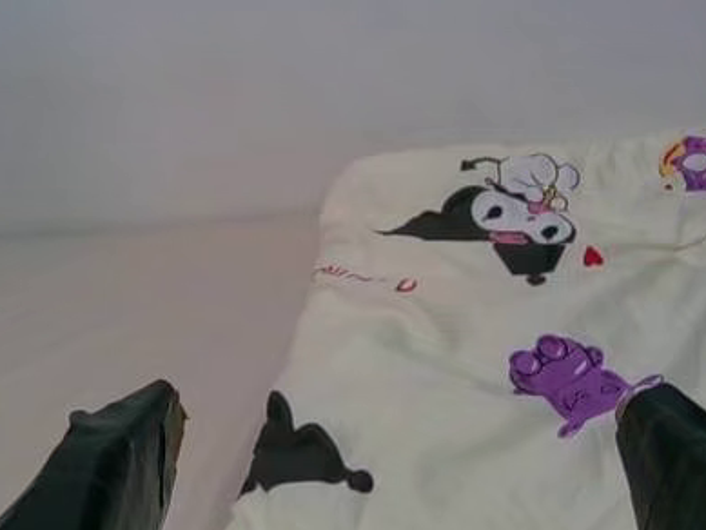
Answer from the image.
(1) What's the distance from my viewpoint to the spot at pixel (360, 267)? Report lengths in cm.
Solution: roughly 77.4 cm
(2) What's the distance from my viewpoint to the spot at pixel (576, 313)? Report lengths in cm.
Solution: roughly 65.1 cm
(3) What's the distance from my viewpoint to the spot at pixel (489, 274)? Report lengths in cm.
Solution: roughly 72.0 cm
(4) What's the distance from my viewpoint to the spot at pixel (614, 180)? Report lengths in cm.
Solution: roughly 84.2 cm
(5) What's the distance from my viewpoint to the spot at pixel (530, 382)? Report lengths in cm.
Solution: roughly 57.7 cm
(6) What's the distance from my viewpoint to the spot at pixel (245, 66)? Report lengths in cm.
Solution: roughly 95.8 cm
